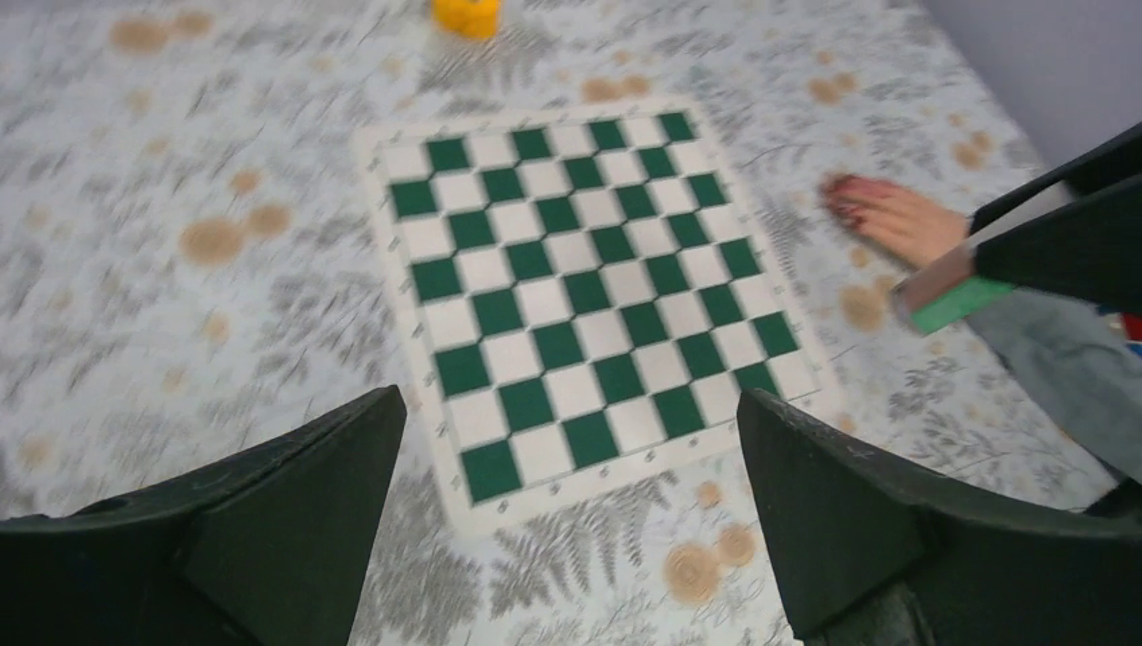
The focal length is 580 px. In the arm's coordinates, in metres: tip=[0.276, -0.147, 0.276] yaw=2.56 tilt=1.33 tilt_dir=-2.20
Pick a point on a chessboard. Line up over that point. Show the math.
Chessboard: at (593, 296)
Spot straight below the gripper: (478, 528)
Error right in the picture ~ 0.076 m
Error up in the picture ~ 0.178 m
Picture right, in the arm's axes = (cos(yaw), sin(yaw)) = (cos(2.56), sin(2.56)) = (-0.836, 0.549)
Picture up, in the arm's axes = (-sin(yaw), cos(yaw)) = (-0.549, -0.836)
Move = error right * picture right + error up * picture up = 0.076 * (-0.836, 0.549) + 0.178 * (-0.549, -0.836) = (-0.161, -0.107) m
Target = tip + move = (0.276, -0.147) + (-0.161, -0.107) = (0.115, -0.254) m
Distance to move = sqrt((-0.161)**2 + (-0.107)**2) = 0.193 m
Lined up before the move (within 0.02 m)? 0.193 >= 0.02, so no
